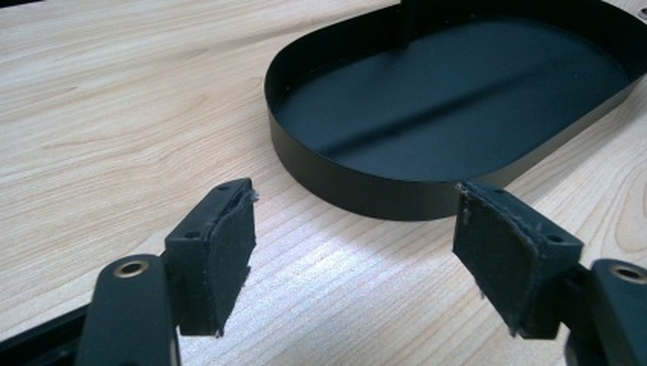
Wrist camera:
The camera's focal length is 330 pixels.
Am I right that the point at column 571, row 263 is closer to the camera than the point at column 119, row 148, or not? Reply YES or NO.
YES
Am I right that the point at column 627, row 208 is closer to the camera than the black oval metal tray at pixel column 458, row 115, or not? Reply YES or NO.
YES
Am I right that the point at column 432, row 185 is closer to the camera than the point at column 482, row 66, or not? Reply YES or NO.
YES
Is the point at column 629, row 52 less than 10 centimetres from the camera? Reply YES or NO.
NO
